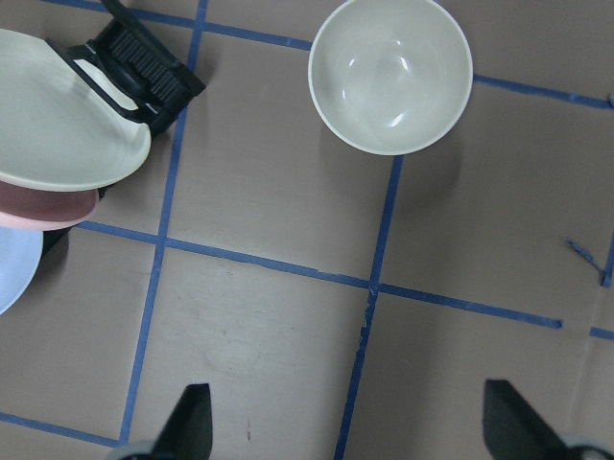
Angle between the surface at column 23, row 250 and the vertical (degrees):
67
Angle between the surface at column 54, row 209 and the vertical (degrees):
5
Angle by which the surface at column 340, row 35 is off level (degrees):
62
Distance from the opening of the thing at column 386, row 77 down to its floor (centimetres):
5.5
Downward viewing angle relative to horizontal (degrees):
87
